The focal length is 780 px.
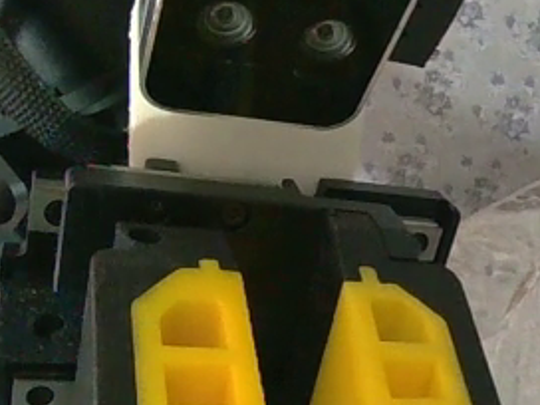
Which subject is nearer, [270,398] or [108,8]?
[270,398]

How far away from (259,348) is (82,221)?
49mm

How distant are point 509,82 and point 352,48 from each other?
614 mm

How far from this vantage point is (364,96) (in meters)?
0.157

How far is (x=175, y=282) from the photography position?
0.133m

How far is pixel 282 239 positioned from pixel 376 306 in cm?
2.7

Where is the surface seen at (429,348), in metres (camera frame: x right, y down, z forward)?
(0.028, 0.026, 0.136)

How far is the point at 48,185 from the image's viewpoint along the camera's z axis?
0.164 meters

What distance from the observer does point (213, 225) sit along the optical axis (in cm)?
15.5

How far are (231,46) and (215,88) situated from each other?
0.46 inches

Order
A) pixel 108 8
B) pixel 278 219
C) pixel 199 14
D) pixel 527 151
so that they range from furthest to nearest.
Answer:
pixel 527 151
pixel 108 8
pixel 278 219
pixel 199 14

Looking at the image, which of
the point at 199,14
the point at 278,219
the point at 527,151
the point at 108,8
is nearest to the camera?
the point at 199,14

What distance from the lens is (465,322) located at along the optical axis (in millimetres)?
145

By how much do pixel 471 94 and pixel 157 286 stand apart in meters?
0.635

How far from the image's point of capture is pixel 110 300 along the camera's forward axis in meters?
0.127

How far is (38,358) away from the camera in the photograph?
0.543 ft

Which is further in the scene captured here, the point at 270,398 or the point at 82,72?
the point at 82,72

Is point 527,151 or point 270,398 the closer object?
point 270,398

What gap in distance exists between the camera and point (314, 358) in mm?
157

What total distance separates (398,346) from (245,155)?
2.18 inches

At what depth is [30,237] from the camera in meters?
0.163

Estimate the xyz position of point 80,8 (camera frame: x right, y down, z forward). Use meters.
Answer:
(-0.049, -0.050, 0.205)

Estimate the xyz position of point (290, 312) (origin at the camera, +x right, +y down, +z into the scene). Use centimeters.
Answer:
(0.5, 2.4, 16.8)
